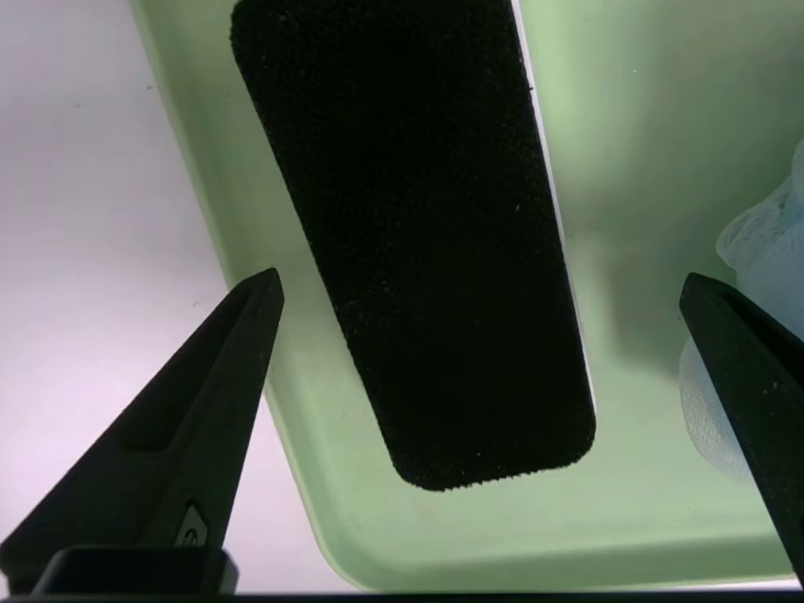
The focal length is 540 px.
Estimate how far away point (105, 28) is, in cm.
13.6
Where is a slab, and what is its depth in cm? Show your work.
Pixel: (414, 244)
Edges: (311, 251), (553, 203)
Apparent size = sqrt((553 - 311)^2 + (251 - 203)^2) = 247 px
Actual size: about 5.4 cm
Depth = focal length * actual size / apparent size = 540 * 5.4 / 247 = 11.8 cm
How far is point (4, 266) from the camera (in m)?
0.163
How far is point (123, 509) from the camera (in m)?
0.066
